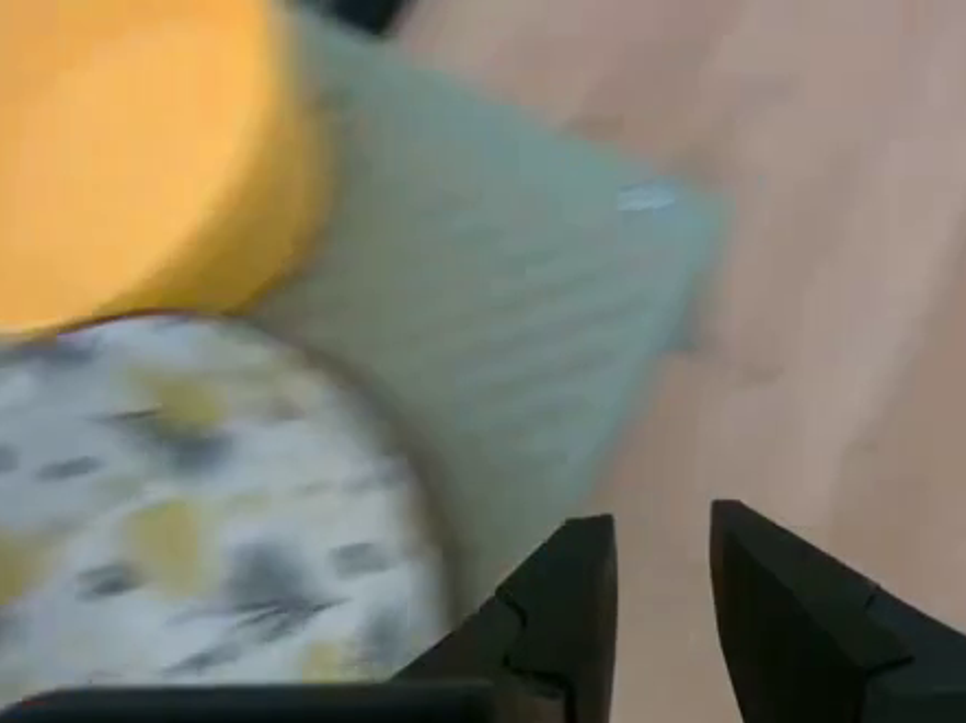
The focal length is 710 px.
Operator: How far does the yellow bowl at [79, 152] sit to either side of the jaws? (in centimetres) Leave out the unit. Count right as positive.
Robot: -13.6
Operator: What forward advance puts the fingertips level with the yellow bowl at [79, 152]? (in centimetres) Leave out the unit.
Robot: 8.7
